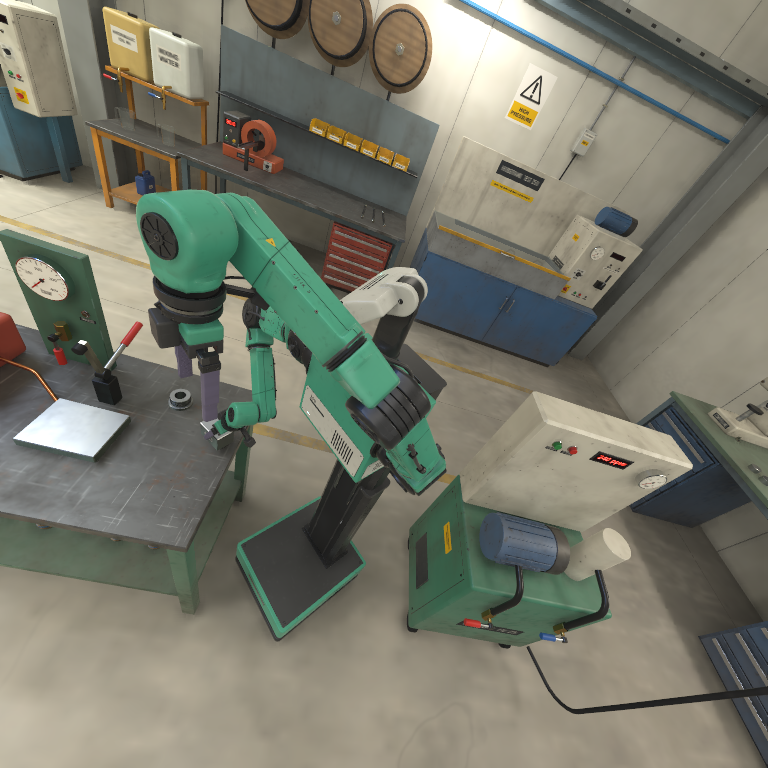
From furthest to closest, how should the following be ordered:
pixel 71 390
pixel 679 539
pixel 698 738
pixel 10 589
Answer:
1. pixel 679 539
2. pixel 698 738
3. pixel 10 589
4. pixel 71 390

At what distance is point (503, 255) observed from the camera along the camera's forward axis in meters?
3.231

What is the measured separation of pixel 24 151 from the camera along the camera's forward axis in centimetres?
308.0

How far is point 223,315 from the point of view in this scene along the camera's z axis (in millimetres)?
2786

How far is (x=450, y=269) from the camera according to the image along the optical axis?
10.942 ft

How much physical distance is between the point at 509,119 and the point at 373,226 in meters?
1.795

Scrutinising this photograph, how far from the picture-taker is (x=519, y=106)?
128.00 inches

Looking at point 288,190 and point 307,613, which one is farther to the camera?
point 288,190

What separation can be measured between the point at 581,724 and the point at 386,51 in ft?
15.401

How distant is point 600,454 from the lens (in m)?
1.112

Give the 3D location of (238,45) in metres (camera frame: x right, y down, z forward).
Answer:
(-1.311, -3.050, 2.973)

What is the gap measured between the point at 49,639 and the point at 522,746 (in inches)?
76.81

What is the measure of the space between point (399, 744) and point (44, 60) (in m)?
5.345

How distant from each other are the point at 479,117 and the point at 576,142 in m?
1.029

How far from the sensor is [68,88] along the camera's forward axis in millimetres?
3077

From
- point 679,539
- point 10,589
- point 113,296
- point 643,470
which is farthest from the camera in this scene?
point 679,539

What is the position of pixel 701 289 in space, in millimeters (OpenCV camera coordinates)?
(3374, -1004, 3507)

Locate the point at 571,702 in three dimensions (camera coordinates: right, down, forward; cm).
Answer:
(92.0, 156.2, 161.9)

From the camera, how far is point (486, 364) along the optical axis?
3670 mm

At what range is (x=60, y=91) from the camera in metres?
3.016

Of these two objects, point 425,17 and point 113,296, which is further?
point 425,17

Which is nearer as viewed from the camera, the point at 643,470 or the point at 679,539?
the point at 643,470

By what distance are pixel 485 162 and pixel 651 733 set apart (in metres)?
4.345
